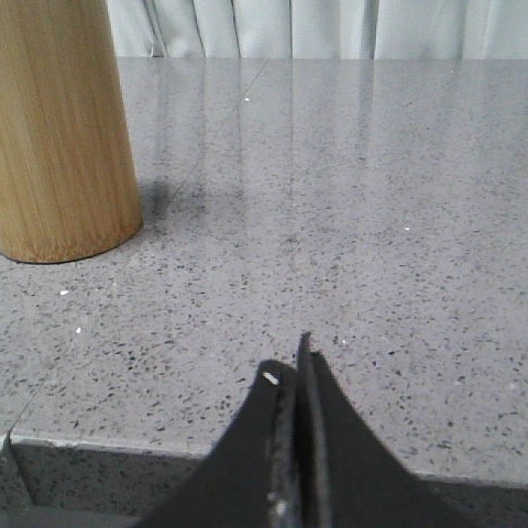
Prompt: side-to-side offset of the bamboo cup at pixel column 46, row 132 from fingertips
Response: 114 millimetres to the left.

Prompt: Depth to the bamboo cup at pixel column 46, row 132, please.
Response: Around 252 millimetres.

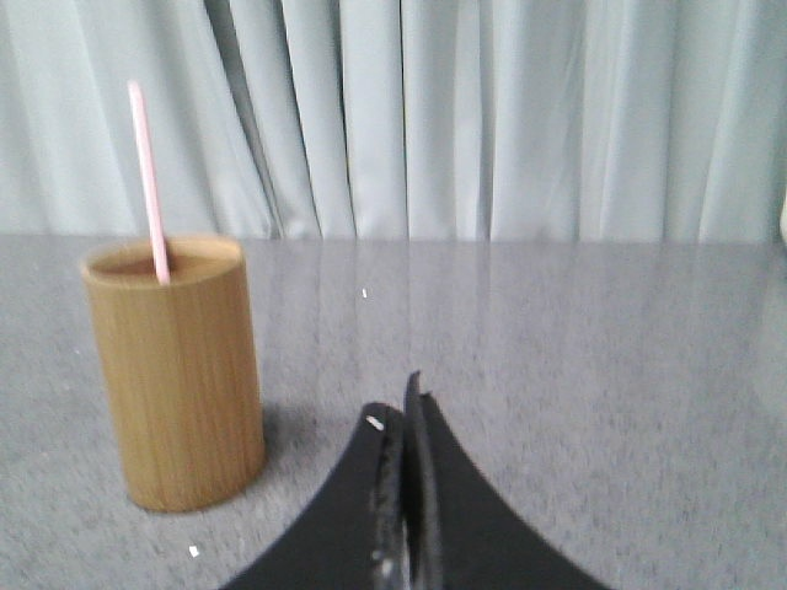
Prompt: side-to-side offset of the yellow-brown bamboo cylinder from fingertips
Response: 110 millimetres to the left.

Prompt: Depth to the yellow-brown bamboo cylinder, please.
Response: Around 302 millimetres.

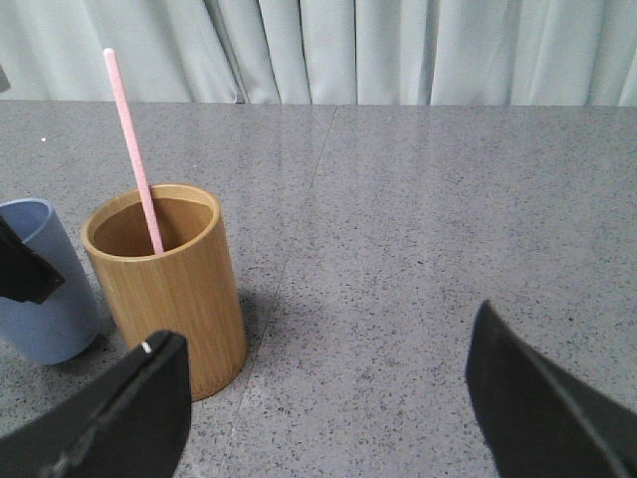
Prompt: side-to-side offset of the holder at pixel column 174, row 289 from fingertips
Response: 85 millimetres to the left.

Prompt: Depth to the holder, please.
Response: Around 284 millimetres.

